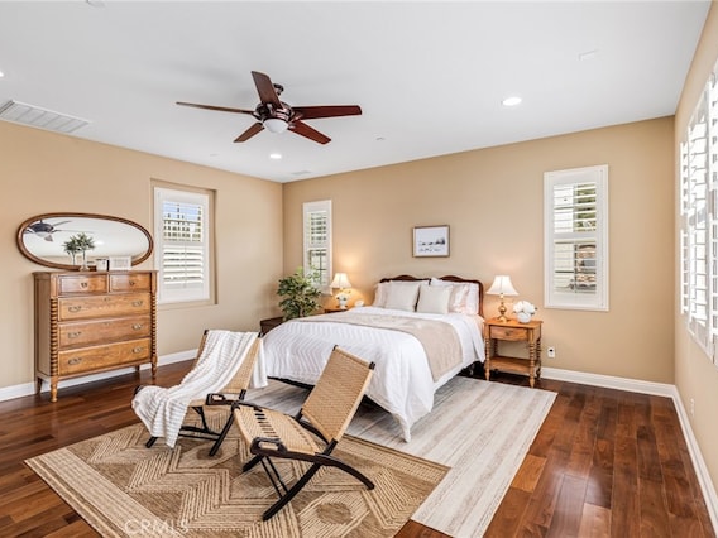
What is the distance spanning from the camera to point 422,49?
9.09 feet

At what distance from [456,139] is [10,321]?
17.9 feet

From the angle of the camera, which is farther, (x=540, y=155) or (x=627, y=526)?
(x=540, y=155)

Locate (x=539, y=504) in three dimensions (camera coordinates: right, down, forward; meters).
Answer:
(1.06, 1.38, 2.22)

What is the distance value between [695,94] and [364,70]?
2.47 metres

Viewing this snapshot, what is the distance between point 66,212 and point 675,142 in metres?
6.70

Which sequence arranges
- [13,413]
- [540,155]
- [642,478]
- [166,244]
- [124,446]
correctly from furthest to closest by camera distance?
[166,244]
[540,155]
[13,413]
[124,446]
[642,478]

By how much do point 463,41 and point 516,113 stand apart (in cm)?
154

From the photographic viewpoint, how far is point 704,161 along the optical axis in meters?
2.34

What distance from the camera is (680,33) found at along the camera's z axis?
2.55 m

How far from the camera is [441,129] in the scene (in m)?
4.42

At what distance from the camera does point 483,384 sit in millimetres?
4426

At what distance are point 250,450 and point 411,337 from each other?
5.92 feet

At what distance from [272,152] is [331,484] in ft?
13.8

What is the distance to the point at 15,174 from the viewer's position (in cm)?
426

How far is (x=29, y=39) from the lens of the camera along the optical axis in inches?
107

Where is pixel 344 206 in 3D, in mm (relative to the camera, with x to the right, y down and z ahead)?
(-237, -1062, 6523)

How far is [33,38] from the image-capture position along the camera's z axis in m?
2.71

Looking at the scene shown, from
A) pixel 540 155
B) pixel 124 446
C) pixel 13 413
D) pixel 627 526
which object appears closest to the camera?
pixel 627 526

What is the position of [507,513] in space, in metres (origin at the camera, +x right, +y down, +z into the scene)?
(0.84, 1.38, 2.15)

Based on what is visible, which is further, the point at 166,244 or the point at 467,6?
the point at 166,244

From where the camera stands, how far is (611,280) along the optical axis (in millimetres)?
4237

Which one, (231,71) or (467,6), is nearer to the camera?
(467,6)
